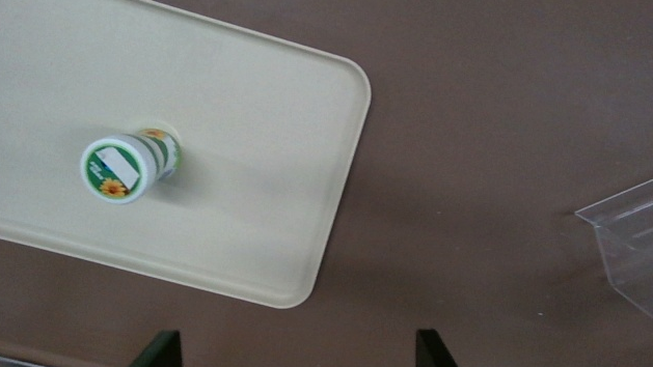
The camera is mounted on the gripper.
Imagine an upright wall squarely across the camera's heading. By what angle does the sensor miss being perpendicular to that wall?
about 14 degrees
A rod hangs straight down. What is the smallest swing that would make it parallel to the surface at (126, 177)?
about 89 degrees
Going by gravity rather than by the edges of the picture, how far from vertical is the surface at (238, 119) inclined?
about 90 degrees
